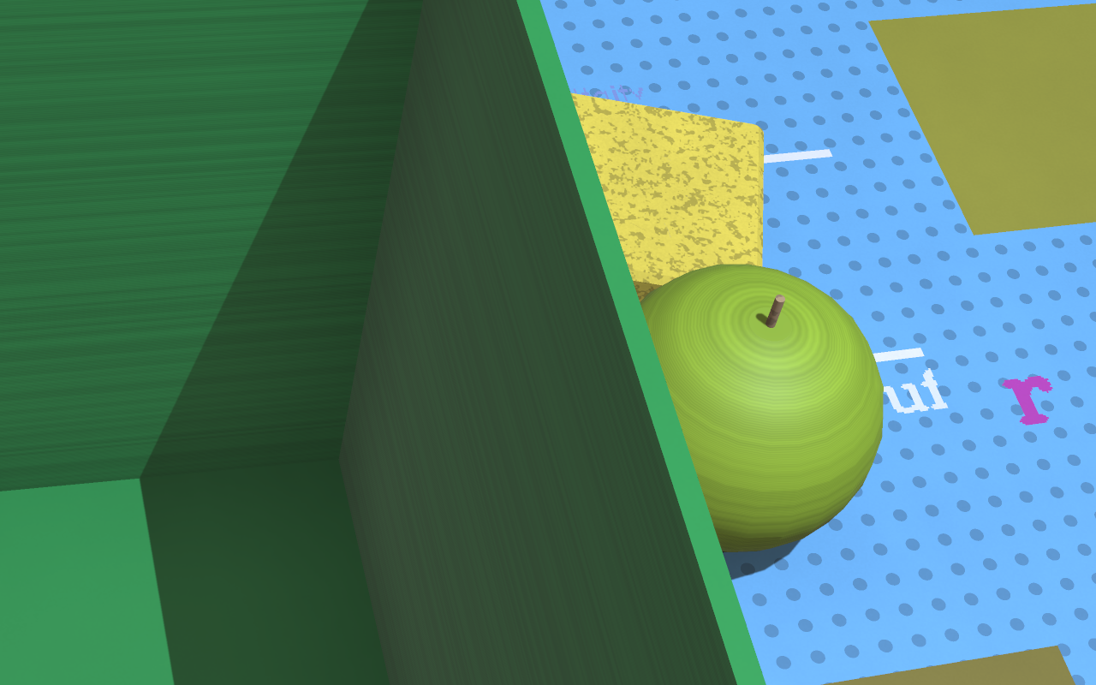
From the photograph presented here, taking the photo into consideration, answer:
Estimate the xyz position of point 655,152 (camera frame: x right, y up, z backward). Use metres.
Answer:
(0.030, 0.054, -0.694)

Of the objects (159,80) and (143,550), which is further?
(143,550)

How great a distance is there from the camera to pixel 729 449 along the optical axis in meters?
0.607

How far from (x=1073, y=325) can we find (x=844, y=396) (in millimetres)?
142

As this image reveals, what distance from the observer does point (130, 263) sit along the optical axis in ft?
1.859

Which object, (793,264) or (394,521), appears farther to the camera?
(793,264)

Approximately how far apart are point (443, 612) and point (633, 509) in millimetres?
147

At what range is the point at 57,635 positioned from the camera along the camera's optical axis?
60.2cm

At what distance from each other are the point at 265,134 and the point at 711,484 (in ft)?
0.485

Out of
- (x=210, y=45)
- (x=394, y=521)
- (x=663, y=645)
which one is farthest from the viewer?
(x=394, y=521)

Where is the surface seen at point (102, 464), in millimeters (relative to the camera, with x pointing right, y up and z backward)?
(-113, -31, -626)

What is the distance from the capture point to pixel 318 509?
0.639 metres

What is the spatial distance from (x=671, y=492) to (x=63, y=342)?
237 millimetres

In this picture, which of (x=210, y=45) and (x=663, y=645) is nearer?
(x=663, y=645)

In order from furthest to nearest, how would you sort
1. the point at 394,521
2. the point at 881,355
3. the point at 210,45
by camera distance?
the point at 881,355, the point at 394,521, the point at 210,45

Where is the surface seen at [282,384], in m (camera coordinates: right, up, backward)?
(-0.067, -0.011, -0.618)

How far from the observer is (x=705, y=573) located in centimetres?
38.0

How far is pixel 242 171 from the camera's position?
551 millimetres

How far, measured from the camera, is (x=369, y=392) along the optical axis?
60.5 centimetres

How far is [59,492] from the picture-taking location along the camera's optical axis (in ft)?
2.060

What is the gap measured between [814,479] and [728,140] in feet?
0.420

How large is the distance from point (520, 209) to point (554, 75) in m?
0.031

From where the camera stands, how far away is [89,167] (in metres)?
0.538
